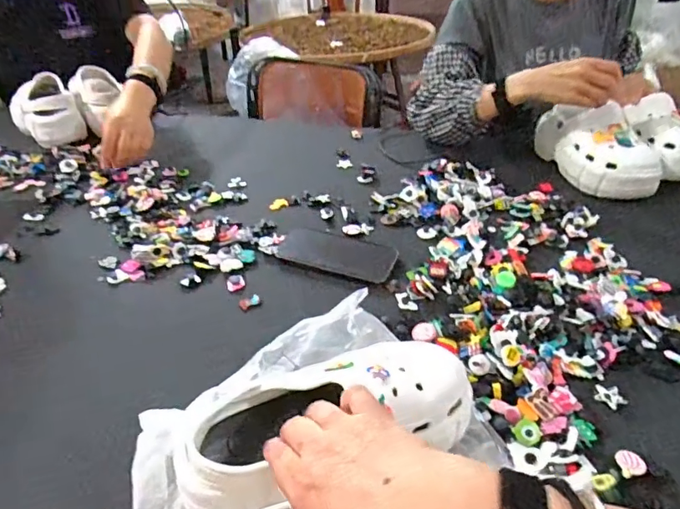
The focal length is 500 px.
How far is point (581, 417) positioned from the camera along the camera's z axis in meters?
0.47

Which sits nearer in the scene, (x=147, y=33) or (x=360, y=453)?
(x=360, y=453)

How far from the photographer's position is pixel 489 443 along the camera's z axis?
0.45 meters

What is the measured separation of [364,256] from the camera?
685 millimetres

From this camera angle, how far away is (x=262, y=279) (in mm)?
653

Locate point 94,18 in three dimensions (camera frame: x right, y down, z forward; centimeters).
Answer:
(-57.1, -55.0, 116.0)

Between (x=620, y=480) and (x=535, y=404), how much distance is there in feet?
0.29

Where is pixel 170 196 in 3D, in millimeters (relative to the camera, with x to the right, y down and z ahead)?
(-280, -96, 825)

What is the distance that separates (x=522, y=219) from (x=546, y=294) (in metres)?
0.20

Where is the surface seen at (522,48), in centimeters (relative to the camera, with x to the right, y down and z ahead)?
(36.4, -41.1, 99.3)

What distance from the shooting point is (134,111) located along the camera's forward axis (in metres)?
0.84

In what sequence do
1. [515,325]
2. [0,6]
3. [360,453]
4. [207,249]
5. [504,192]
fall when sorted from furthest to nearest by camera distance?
1. [0,6]
2. [504,192]
3. [207,249]
4. [515,325]
5. [360,453]

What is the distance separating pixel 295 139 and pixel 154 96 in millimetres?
293

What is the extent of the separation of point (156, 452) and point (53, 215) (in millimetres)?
533

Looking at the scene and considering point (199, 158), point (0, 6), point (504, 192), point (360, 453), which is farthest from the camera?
point (0, 6)

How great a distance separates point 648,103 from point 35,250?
3.349 feet

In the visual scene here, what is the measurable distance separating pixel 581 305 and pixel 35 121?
100.0cm

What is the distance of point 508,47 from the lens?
98.7cm

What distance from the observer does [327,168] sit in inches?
36.64

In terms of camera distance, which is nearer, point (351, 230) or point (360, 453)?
point (360, 453)

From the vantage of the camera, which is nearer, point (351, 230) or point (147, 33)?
point (351, 230)

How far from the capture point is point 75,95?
1028 mm

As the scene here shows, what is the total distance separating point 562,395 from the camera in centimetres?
48.1
